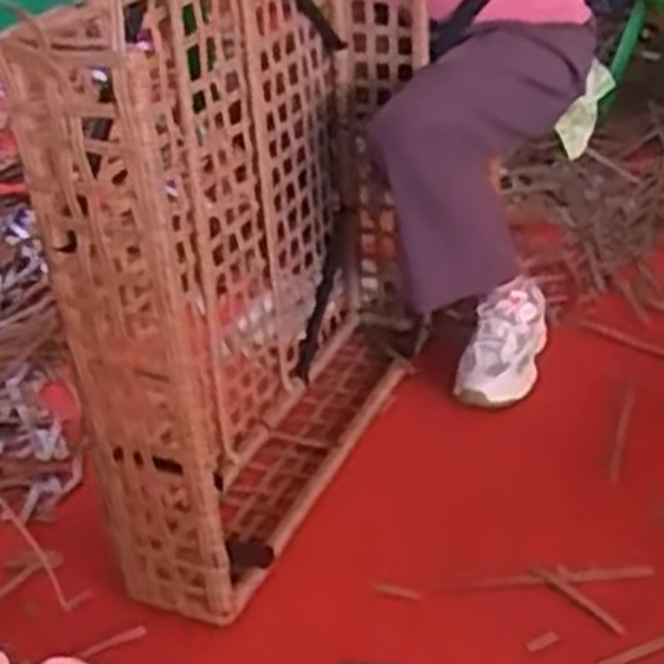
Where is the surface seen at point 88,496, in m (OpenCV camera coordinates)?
(-0.309, 0.210, 1.443)

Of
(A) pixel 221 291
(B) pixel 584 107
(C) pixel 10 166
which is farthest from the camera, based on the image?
(C) pixel 10 166

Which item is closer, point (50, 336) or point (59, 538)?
point (59, 538)

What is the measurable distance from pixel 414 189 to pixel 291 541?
54.5 cm

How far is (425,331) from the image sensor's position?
162.4cm

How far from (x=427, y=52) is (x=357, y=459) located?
22.25 inches

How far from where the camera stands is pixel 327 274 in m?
1.635

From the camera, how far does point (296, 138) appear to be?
1485mm

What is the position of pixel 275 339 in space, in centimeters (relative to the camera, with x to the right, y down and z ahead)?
(-7.8, 1.1, 156.5)

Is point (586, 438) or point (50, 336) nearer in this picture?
point (586, 438)

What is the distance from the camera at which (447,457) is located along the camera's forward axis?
1481 millimetres

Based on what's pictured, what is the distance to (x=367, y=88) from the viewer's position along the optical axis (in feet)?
5.113

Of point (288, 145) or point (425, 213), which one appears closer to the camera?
point (288, 145)

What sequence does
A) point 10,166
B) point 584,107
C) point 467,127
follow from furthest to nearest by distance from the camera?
point 10,166
point 584,107
point 467,127

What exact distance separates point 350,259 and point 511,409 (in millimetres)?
339

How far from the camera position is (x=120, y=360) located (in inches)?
42.28

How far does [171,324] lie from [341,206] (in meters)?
0.656

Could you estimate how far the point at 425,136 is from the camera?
4.976 feet

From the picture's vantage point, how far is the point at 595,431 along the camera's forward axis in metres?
1.486

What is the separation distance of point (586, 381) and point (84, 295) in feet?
2.514

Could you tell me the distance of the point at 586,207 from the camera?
6.588 feet

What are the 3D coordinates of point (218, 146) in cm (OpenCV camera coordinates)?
(-13.1, -21.6, 132.1)

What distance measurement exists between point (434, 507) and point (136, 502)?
41.7cm
